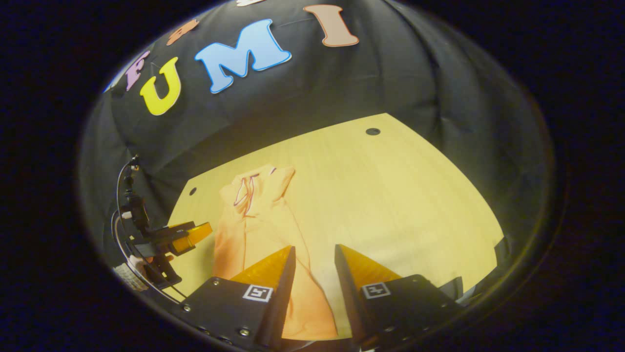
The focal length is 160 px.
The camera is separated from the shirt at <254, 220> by 35 cm.
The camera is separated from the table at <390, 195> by 30 cm.
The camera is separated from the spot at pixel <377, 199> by 31 cm.
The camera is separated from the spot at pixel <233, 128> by 59 cm.
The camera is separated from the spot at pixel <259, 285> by 8 cm.
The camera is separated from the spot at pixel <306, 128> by 66 cm.
